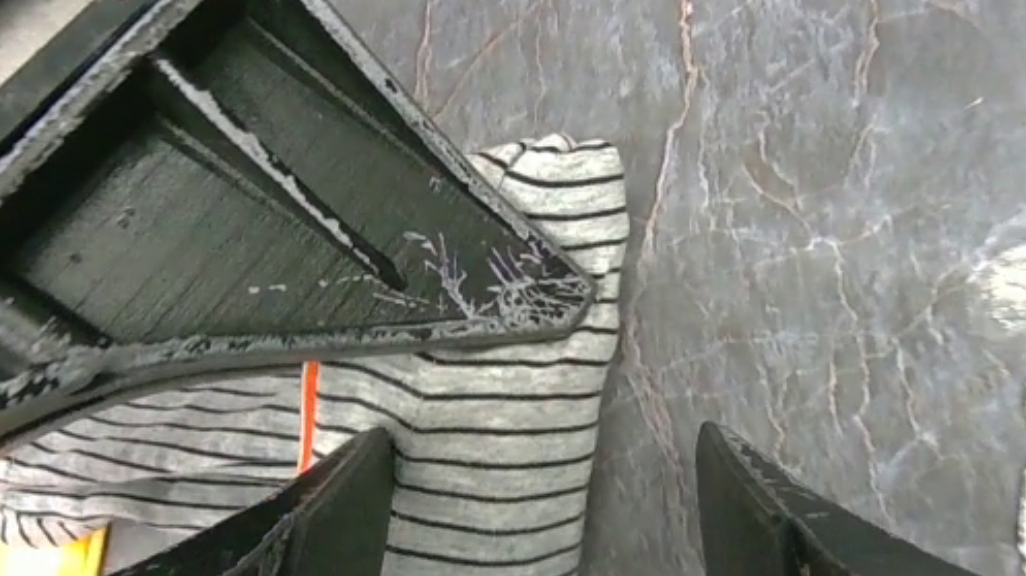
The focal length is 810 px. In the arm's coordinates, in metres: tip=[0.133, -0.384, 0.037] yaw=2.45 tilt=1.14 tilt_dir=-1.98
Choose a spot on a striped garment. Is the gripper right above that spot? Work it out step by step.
Striped garment: at (494, 426)
Spot straight below the gripper: (547, 449)
Error right in the picture ≈ -0.007 m
Error up in the picture ≈ 0.005 m
Picture right, in the arm's axes = (cos(yaw), sin(yaw)) = (cos(2.45), sin(2.45)) = (-0.770, 0.638)
Picture up, in the arm's axes = (-sin(yaw), cos(yaw)) = (-0.638, -0.770)
Move = error right · picture right + error up · picture up = -0.007 · (-0.770, 0.638) + 0.005 · (-0.638, -0.770) = (0.002, -0.008) m
New position = tip + move = (0.133, -0.384) + (0.002, -0.008) = (0.135, -0.392) m
Distance to move = √(0.002² + (-0.008)²) = 0.008 m
Lined up (within 0.02 m)? 0.008 < 0.02, so yes
